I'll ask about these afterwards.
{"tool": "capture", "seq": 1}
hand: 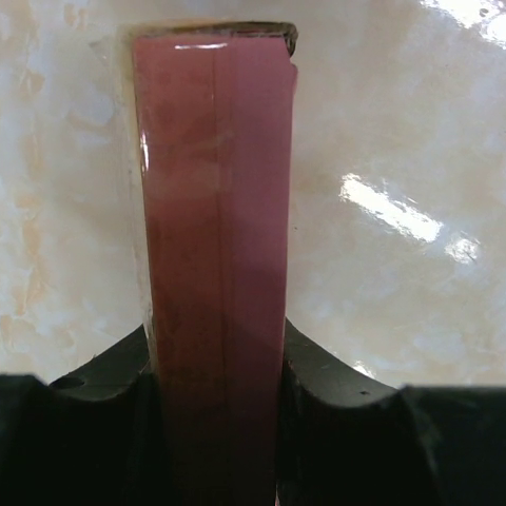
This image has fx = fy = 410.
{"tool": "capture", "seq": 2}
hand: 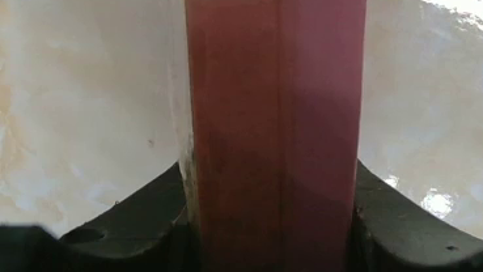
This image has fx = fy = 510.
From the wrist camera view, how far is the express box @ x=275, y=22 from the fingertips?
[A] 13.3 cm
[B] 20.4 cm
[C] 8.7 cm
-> C
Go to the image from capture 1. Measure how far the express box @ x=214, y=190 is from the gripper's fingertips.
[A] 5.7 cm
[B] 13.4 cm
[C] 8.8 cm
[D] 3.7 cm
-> C
